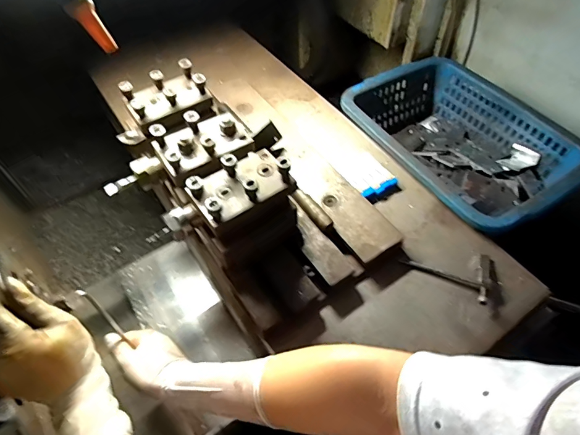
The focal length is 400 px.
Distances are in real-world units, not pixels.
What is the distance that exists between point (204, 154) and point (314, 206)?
144 millimetres

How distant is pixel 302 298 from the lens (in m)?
0.430

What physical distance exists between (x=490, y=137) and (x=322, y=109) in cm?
29.9

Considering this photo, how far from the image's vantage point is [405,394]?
0.880 feet

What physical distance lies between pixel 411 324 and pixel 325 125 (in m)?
0.331

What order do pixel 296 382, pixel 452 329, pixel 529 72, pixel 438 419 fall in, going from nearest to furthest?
pixel 438 419
pixel 296 382
pixel 452 329
pixel 529 72

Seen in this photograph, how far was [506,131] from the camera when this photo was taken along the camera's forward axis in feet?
2.106

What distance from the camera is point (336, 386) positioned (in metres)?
0.297

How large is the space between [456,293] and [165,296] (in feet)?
1.317

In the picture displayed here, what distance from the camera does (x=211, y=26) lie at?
2.672ft

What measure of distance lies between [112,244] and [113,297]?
35.3 centimetres

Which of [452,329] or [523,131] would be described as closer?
[452,329]

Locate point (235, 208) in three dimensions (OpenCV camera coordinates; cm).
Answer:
(-5.3, -0.9, 38.9)

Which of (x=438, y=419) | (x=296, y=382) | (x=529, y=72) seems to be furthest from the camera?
(x=529, y=72)

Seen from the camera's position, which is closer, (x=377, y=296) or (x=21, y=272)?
(x=21, y=272)

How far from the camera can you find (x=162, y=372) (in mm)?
401

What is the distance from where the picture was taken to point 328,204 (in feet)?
1.652

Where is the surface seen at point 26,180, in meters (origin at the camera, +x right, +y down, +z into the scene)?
(-0.597, -0.086, 0.937)

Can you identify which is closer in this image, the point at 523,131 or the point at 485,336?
the point at 485,336

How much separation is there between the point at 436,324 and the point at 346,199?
18.2 centimetres

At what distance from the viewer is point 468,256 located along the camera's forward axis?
1.562ft

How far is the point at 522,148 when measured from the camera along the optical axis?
0.636 m

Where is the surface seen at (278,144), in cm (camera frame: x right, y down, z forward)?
(-1.6, -10.5, 56.7)
